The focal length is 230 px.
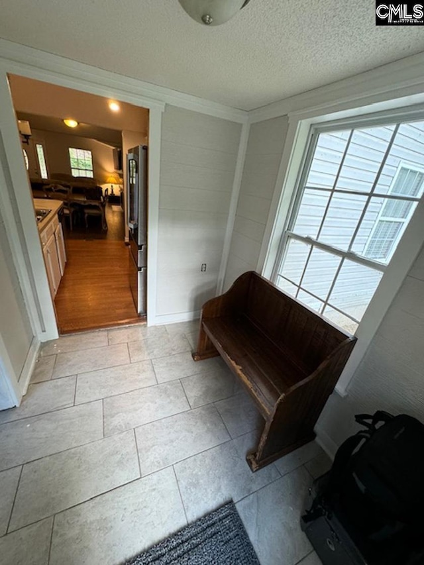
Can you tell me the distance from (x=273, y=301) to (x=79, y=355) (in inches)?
69.0

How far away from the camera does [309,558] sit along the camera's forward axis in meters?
1.09

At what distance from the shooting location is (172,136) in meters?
1.93

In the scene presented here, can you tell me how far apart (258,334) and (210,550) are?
123cm

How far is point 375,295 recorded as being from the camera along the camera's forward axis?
1.22m

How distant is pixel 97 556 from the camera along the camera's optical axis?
1014 millimetres

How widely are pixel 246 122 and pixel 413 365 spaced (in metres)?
2.23

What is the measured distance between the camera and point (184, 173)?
2.08 m

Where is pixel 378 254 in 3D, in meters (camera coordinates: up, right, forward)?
(0.17, 0.99, 1.36)

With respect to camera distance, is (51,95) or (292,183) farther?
(51,95)

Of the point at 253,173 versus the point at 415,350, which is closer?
the point at 415,350

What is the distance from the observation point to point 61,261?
3.25 m

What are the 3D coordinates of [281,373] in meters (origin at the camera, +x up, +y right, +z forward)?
(-0.61, 0.47, 1.54)

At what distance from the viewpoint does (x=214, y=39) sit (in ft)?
3.48

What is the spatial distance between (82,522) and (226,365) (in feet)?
4.43

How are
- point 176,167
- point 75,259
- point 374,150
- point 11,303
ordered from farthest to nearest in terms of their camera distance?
point 75,259, point 176,167, point 11,303, point 374,150

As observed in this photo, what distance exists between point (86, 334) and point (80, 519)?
1472mm

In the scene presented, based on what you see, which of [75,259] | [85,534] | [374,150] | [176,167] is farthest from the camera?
[75,259]

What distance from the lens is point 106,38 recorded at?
1.17 m

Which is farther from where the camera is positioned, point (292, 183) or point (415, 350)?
point (292, 183)

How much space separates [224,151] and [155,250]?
3.76 ft

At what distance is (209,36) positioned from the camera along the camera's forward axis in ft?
3.43

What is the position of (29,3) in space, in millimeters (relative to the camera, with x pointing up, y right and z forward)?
(1195, -782, 981)
